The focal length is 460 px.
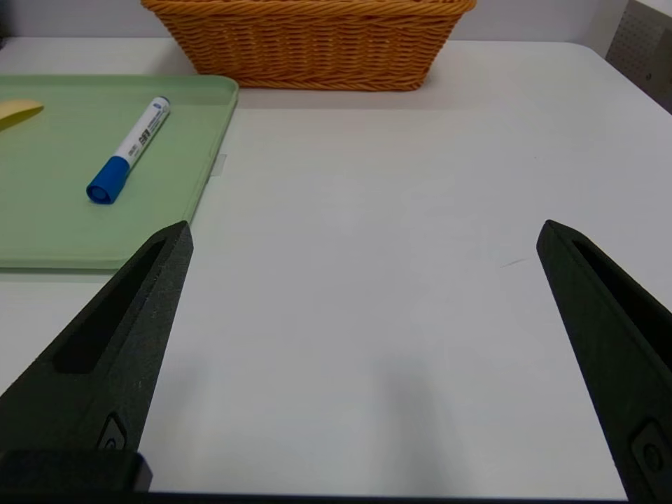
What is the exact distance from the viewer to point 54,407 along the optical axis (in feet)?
0.209

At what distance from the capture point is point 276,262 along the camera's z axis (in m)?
0.270

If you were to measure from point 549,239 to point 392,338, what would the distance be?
0.128 meters

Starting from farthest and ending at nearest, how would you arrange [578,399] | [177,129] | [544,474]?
1. [177,129]
2. [578,399]
3. [544,474]

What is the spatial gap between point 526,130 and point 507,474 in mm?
308

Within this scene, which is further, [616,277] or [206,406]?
[206,406]

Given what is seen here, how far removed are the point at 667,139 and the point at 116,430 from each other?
1.534ft

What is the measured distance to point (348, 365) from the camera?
21.7cm

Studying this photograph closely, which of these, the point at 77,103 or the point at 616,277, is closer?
the point at 616,277

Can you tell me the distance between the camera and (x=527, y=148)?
1.234 ft

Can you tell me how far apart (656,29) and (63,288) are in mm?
940

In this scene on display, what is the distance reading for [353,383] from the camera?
210 mm

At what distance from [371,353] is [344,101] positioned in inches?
11.41

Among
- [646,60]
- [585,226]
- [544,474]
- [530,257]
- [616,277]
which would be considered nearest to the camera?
[616,277]

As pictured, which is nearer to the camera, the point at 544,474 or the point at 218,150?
the point at 544,474

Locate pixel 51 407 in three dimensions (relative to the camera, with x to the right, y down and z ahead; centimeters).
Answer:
(-4.1, 2.2, 6.4)

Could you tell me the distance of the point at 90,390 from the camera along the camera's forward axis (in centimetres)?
6.7

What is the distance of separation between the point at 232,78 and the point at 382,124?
0.166 meters

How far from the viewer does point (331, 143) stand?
1.236ft

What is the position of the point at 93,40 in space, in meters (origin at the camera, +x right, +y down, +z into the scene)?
(-0.311, -0.272, 0.572)

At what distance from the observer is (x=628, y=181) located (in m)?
0.342

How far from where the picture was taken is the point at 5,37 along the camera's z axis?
58.1cm

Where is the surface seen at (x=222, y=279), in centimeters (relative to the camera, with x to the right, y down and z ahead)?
(-6.5, 1.6, 25.8)
